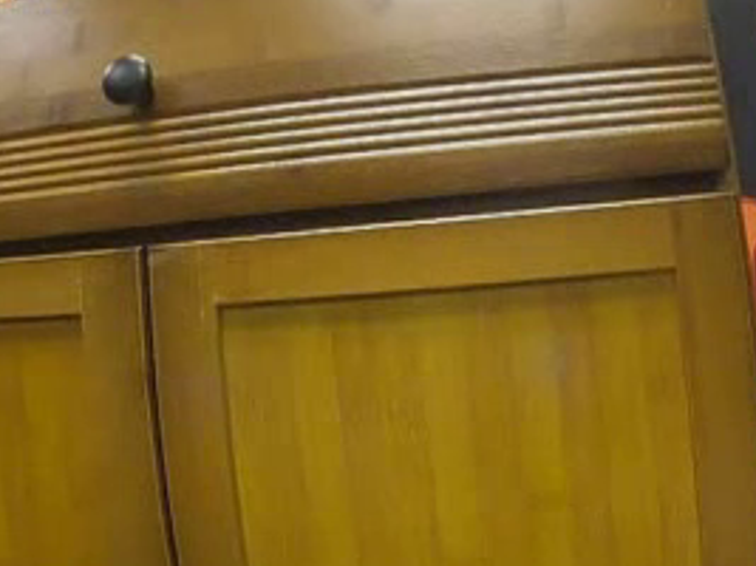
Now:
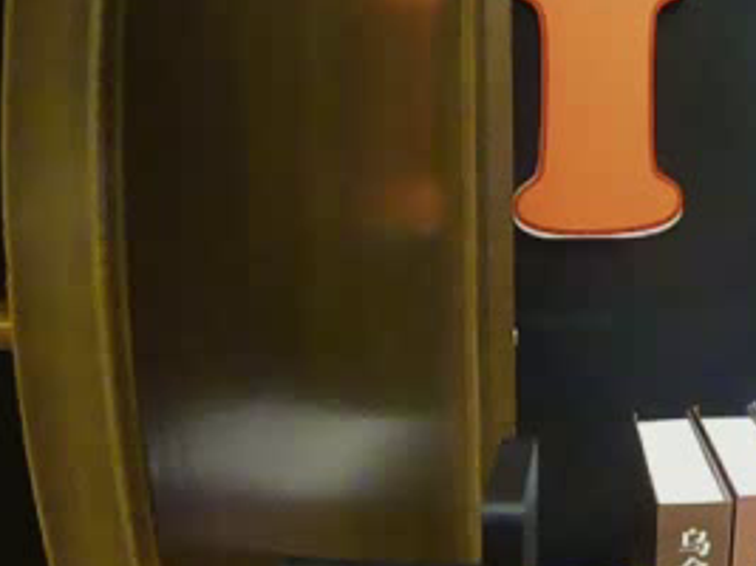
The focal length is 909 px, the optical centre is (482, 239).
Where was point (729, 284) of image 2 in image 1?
out of view
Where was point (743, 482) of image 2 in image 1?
out of view
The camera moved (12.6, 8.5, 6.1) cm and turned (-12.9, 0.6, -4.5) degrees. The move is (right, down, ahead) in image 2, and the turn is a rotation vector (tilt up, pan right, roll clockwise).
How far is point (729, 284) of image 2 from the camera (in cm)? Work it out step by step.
Same point in image 1: out of view, so can't triangulate
Estimated depth ~ 94.4 cm
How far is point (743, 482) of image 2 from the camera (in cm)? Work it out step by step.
Same point in image 1: out of view, so can't triangulate
Estimated depth ~ 46.0 cm
